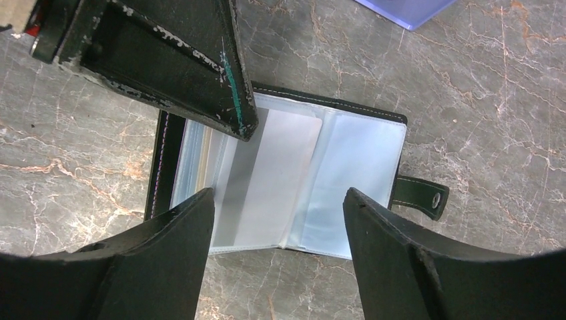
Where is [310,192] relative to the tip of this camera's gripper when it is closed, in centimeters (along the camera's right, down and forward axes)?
(1.9, 0.3, 3.2)

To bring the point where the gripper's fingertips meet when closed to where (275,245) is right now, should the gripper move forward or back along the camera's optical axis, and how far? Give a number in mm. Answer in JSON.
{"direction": "forward", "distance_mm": 36}

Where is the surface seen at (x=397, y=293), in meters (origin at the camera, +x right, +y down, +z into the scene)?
(0.033, 0.037, 0.081)

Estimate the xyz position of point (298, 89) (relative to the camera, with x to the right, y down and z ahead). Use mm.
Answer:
(11, -49, 197)

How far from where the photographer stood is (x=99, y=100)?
0.179 metres

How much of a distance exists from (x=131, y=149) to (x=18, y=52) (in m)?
0.086

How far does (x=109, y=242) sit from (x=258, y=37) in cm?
15.8

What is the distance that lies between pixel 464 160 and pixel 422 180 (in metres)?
0.042

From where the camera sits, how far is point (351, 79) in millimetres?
202

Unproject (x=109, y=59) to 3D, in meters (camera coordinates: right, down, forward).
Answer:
(-0.056, -0.033, 0.093)

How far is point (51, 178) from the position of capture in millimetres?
174

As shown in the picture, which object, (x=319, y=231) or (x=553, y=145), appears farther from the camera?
(x=553, y=145)

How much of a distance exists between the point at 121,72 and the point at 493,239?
262 millimetres

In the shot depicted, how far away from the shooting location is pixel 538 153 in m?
0.223

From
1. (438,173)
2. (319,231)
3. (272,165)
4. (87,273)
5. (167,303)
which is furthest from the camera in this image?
(438,173)

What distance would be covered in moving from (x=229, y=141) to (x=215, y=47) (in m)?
0.051

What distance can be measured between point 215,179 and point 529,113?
0.242 metres

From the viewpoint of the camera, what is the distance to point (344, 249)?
190 mm

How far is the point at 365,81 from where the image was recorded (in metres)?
0.203

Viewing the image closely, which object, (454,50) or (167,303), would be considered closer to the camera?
(167,303)

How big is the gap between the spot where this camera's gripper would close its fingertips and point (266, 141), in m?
0.030

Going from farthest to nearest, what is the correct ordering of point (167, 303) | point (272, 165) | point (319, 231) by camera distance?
point (319, 231) → point (272, 165) → point (167, 303)

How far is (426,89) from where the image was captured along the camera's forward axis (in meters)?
0.210

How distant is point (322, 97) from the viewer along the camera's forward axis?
0.590 feet

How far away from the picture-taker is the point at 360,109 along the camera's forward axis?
181mm

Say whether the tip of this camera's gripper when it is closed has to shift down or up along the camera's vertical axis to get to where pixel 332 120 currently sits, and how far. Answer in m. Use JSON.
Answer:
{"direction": "up", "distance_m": 0.041}

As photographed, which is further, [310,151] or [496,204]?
[496,204]
